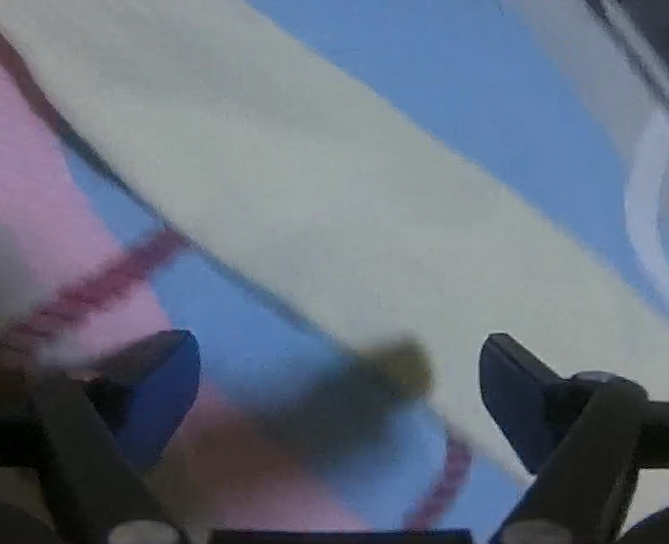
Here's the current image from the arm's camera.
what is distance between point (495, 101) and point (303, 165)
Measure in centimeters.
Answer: 12.8 centimetres
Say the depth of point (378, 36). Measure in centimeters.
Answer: 24.8 centimetres
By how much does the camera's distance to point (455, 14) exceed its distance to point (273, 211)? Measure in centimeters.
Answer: 10.9 centimetres
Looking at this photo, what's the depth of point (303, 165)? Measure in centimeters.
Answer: 19.5 centimetres
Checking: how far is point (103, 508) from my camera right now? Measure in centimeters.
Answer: 6.9 centimetres
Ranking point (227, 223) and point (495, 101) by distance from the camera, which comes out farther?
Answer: Point (495, 101)
